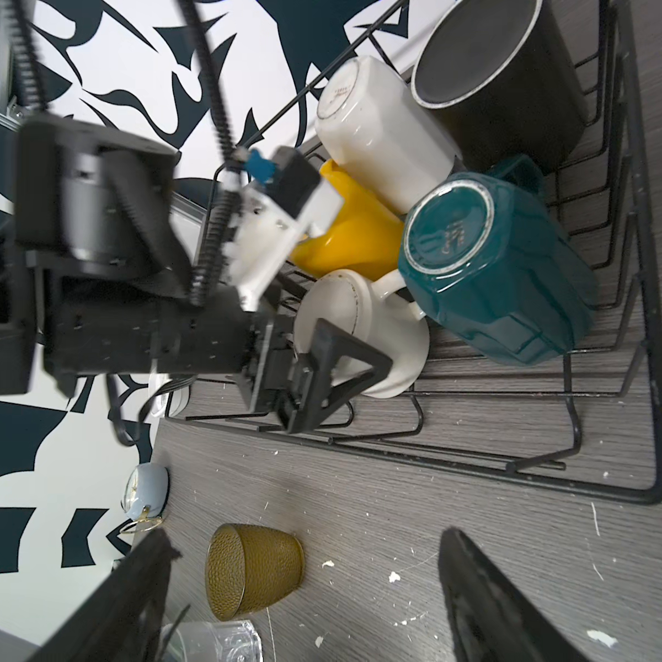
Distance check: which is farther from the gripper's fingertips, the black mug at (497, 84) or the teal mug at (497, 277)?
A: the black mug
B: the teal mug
A
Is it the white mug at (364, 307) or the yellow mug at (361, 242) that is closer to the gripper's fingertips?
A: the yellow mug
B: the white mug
B
